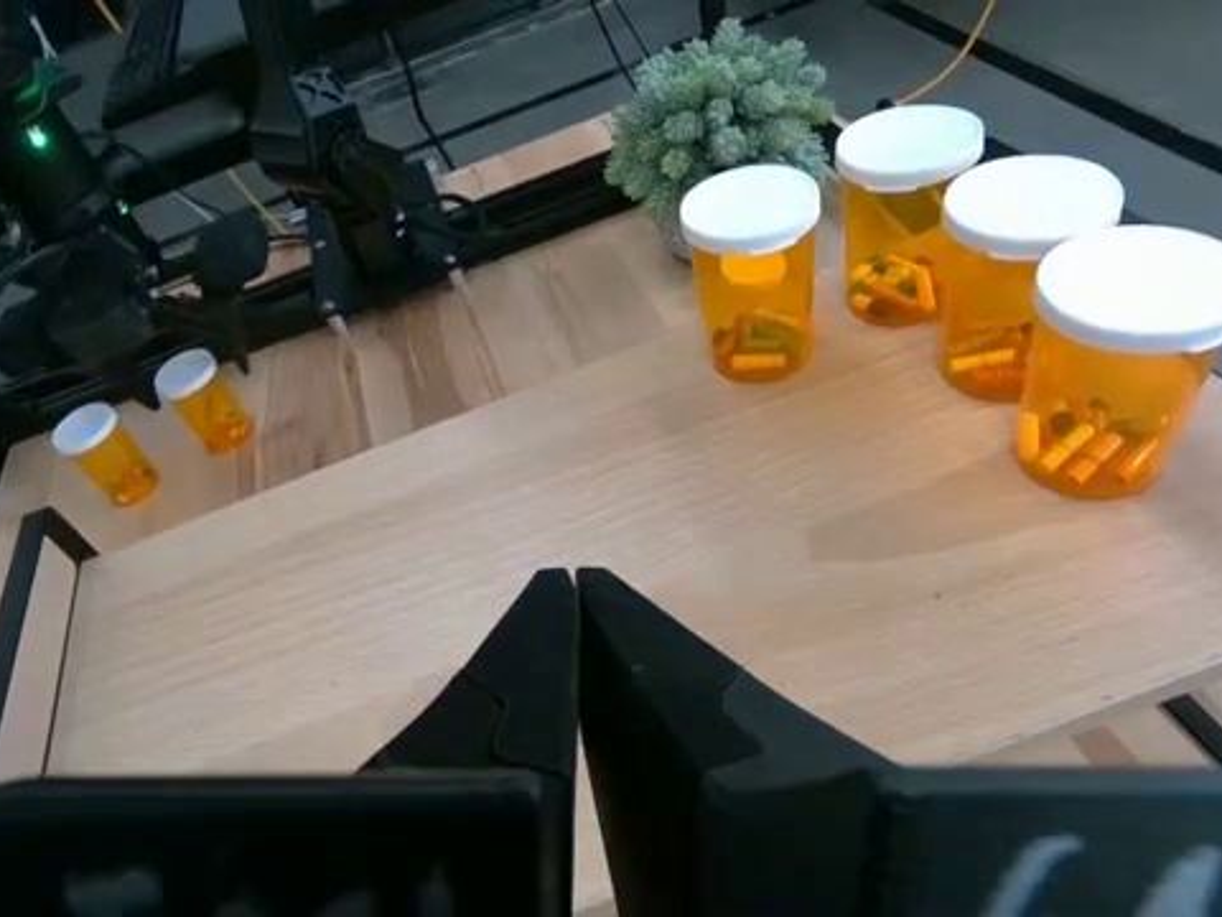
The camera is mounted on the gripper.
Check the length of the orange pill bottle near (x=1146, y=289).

7.5 cm

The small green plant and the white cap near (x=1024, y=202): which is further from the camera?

The small green plant

